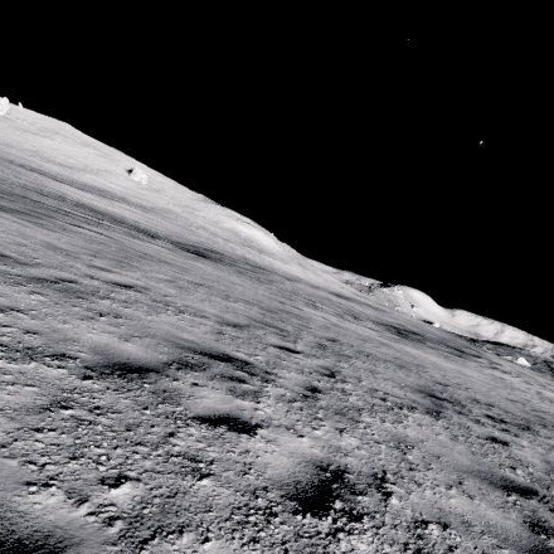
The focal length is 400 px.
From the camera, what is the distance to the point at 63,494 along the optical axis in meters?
1.96

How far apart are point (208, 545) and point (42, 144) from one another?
76401 mm

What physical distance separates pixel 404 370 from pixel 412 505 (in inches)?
311

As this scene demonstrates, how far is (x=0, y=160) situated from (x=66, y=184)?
5479mm

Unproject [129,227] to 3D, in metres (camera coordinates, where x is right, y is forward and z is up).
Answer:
(-8.42, 23.13, 2.69)

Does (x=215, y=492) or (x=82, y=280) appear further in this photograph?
(x=82, y=280)

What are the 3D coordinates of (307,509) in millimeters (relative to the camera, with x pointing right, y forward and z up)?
(217, 2678, -1643)

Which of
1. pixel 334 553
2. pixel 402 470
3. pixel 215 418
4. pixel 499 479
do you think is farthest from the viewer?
pixel 499 479

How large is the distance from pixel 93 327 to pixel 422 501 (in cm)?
391

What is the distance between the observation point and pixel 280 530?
234 cm

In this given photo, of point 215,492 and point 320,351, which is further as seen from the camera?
point 320,351

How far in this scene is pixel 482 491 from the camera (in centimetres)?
432

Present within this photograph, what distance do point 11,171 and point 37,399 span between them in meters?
32.2

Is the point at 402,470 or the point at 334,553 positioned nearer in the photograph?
the point at 334,553

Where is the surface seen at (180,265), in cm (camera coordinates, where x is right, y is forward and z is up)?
(-350, 1465, 35)

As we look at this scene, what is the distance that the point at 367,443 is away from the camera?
4.37m

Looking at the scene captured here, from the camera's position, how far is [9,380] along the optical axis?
9.24 ft

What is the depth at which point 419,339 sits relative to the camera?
92.3 feet

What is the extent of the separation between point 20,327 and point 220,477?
255cm

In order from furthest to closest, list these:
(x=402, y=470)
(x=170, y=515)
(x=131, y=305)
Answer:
(x=131, y=305) → (x=402, y=470) → (x=170, y=515)

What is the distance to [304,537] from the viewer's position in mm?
2367

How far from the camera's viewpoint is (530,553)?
332 centimetres

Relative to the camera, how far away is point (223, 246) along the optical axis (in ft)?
161
